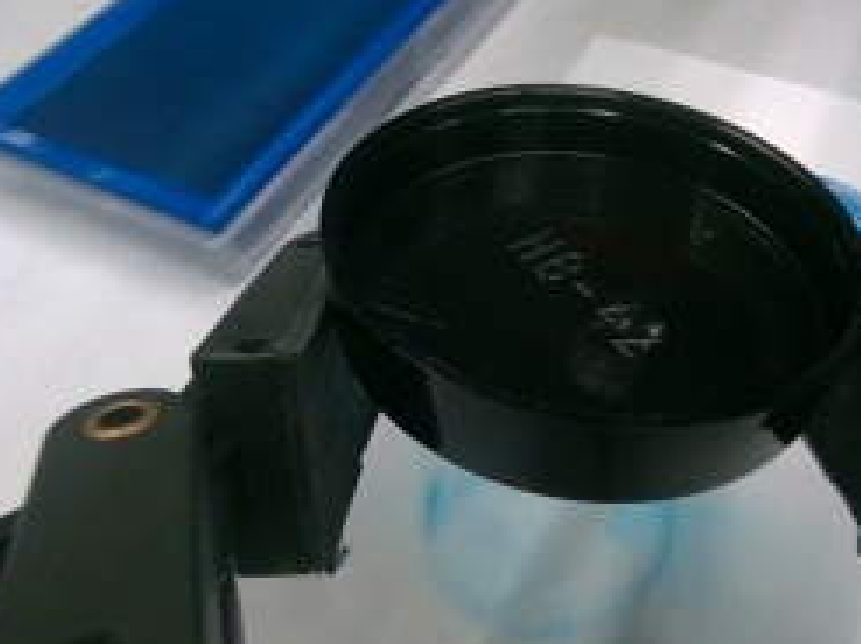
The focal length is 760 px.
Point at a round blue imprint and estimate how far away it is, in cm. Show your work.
Location: (547, 565)
Edges: (428, 544), (653, 581)
Apparent span = √((653 - 428)² + (581 - 544)²) = 228 px
Physical span ≈ 4.0 cm
Depth = focal length · physical span / apparent span = 760 · 4.0 / 228 = 13.3 cm
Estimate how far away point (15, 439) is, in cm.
15.1
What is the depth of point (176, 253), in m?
0.18
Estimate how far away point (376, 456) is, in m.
0.15
